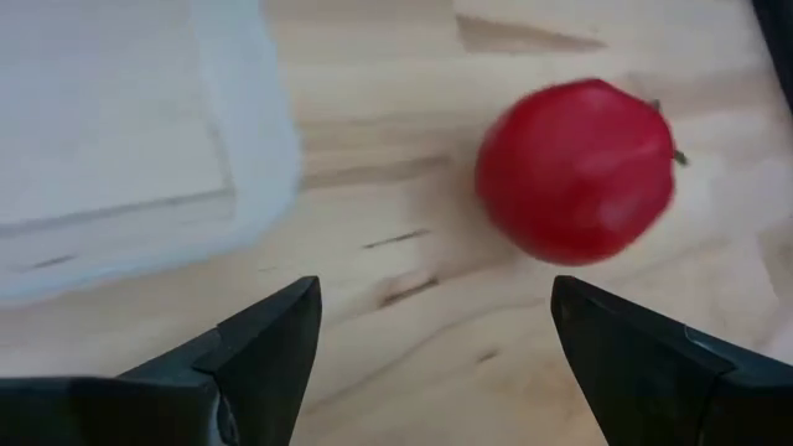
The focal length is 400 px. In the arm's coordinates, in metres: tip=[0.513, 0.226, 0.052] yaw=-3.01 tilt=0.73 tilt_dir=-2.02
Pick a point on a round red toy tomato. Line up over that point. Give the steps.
Round red toy tomato: pixel (576, 161)
Going straight down, the gripper lands at: (373, 306)
Offset right in the image: about 0.045 m
Offset up in the image: about 0.043 m
Image right, in the arm's axes = (cos(yaw), sin(yaw)) = (cos(-3.01), sin(-3.01)) = (-0.991, -0.131)
Image up, in the arm's axes = (-sin(yaw), cos(yaw)) = (0.131, -0.991)
Move = offset right * image right + offset up * image up = 0.045 * (-0.991, -0.131) + 0.043 * (0.131, -0.991) = (-0.039, -0.049) m
New position = tip + move = (0.513, 0.226) + (-0.039, -0.049) = (0.474, 0.177) m
Distance to move = sqrt((-0.039)^2 + (-0.049)^2) = 0.063 m
Lined up to begin with (within 0.02 m)? 0.063 >= 0.02, so no
